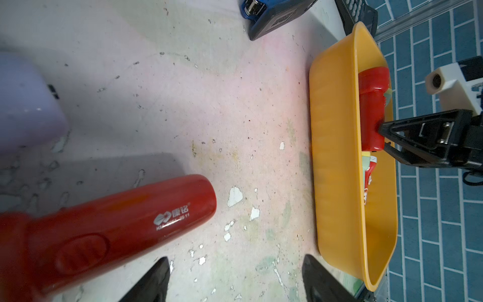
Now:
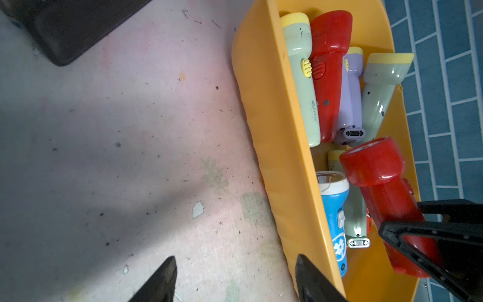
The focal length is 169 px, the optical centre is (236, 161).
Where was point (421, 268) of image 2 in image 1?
moved
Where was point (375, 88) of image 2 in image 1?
hidden
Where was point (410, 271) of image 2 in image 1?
moved
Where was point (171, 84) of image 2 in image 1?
[282, 70]
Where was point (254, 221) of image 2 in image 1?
[303, 172]
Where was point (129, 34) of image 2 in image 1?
[273, 37]
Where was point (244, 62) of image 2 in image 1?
[322, 73]
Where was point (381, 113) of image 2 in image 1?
hidden
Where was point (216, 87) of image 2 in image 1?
[299, 83]
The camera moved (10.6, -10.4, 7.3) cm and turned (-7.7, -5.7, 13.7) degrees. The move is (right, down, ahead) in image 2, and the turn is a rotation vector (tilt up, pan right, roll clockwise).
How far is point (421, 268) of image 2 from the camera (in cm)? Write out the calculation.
Match in image 1: it moved, so can't triangulate
Depth by eye ≈ 14.0 cm
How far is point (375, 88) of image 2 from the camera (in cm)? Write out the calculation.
Match in image 1: hidden, so can't triangulate
Depth by eye ≈ 23.3 cm
